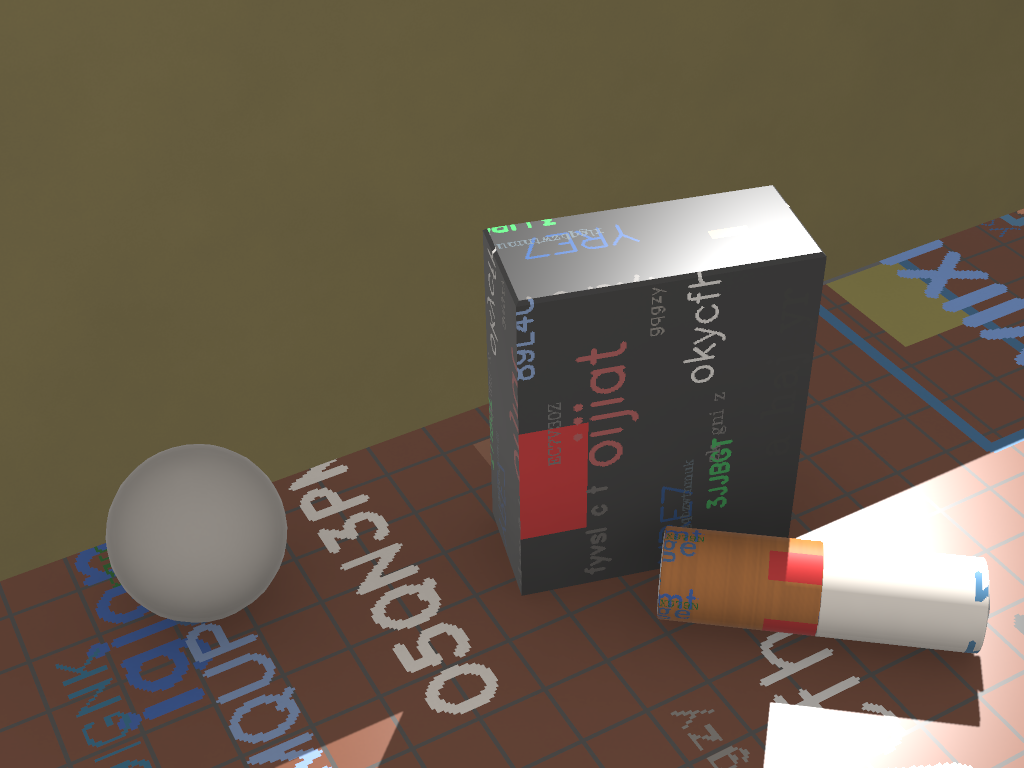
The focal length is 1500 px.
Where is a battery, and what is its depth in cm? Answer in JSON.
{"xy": [824, 589], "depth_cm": 32.3}
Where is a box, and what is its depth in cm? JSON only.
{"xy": [646, 378], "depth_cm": 31.5}
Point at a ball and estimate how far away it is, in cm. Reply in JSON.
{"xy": [196, 533], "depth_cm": 31.8}
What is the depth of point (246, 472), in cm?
33.0
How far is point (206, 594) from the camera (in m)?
0.32
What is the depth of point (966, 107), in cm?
70.5
